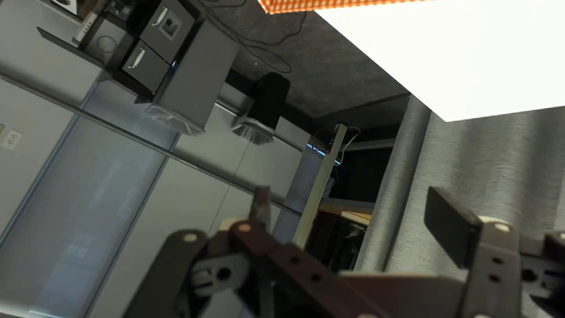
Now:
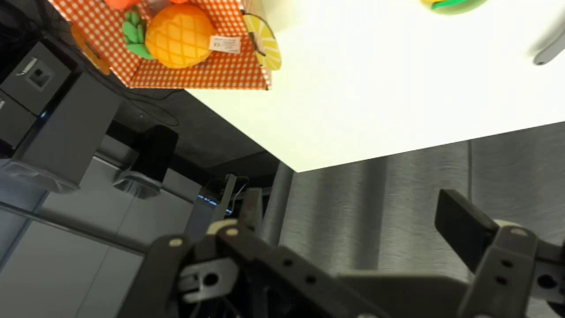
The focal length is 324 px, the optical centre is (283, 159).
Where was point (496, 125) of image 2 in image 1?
out of view
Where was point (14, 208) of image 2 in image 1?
[155, 146]
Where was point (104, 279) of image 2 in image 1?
[224, 214]
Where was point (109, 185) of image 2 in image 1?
[228, 130]
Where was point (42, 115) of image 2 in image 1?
[173, 63]
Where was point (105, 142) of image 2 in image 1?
[224, 89]
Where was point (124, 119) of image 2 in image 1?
[240, 67]
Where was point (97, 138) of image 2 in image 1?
[218, 85]
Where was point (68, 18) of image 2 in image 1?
out of view
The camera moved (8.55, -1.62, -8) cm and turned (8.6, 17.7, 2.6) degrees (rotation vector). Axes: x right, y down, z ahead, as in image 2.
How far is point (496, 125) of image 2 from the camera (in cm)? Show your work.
In image 1: out of view, so can't triangulate
Depth by eye ≈ 57.5 cm
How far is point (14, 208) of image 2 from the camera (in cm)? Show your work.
In image 1: (155, 146)
Lens distortion: small
With the camera's turn undone = (155, 146) rotated by (-8.6, -17.7, -2.6) degrees = (17, 207)
Disparity in x = 17 − 14 = 3 px, too small to triangulate
Depth by eye ≈ 216.0 cm
